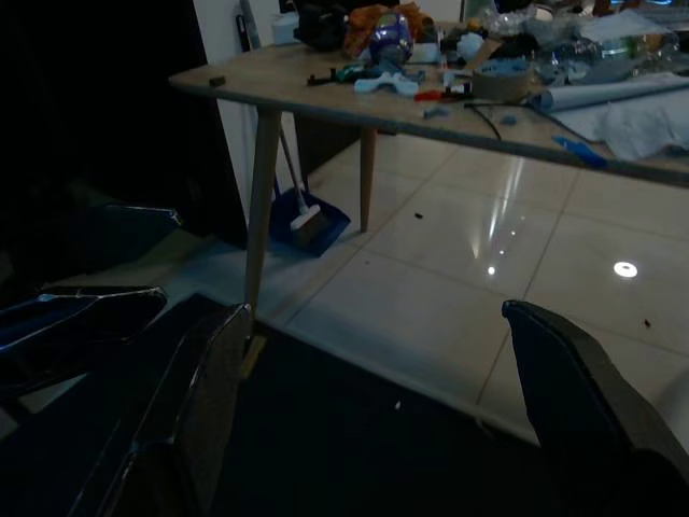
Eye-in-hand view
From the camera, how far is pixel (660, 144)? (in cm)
About 45.8 cm
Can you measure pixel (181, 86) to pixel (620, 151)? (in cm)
About 72.3 cm
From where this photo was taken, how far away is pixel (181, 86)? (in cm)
About 81.4 cm
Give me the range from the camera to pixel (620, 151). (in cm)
About 46.3 cm
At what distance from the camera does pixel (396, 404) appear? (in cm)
About 101.7 cm
